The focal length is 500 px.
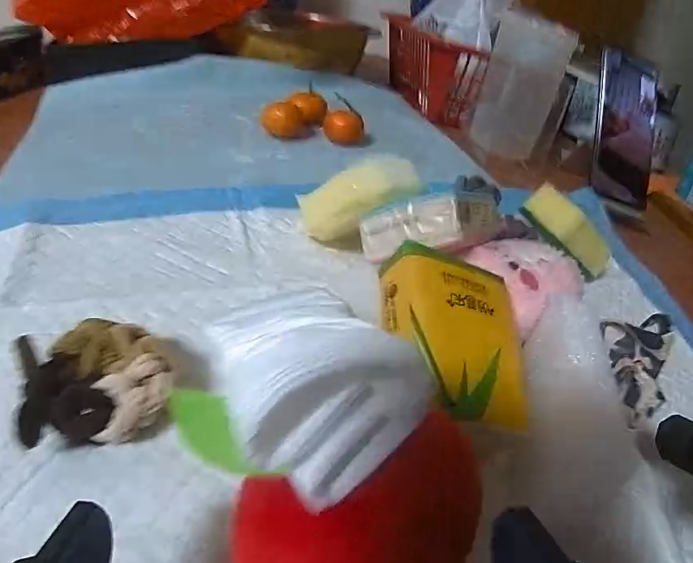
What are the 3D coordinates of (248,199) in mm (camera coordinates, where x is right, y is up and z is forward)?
(-61, 54, 312)

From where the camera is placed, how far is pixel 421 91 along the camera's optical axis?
528 millimetres

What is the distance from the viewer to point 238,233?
0.915 feet

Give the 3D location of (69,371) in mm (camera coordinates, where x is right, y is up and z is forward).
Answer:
(-102, -30, 162)

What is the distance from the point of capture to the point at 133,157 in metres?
0.342

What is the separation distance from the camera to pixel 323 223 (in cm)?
25.9

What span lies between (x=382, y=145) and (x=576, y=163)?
22.8 cm

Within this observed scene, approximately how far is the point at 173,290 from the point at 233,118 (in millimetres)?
253

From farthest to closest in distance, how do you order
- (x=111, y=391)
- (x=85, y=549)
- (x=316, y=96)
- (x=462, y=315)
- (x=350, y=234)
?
(x=316, y=96), (x=350, y=234), (x=462, y=315), (x=111, y=391), (x=85, y=549)

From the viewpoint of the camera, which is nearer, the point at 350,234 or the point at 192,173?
the point at 350,234

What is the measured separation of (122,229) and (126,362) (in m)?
0.125

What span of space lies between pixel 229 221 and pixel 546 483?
219 mm

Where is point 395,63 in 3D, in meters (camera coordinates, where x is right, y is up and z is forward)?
(0.068, 0.291, 0.617)

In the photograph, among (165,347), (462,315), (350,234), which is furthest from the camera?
(350,234)

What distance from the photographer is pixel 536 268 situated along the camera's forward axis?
227 mm

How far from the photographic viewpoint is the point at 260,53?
0.496m

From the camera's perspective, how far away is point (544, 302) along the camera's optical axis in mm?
216

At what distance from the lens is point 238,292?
0.237 meters

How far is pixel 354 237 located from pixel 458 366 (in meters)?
0.125

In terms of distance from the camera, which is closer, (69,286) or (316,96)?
(69,286)

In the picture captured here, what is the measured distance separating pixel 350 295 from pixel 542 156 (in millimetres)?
347

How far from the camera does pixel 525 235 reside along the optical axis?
298mm
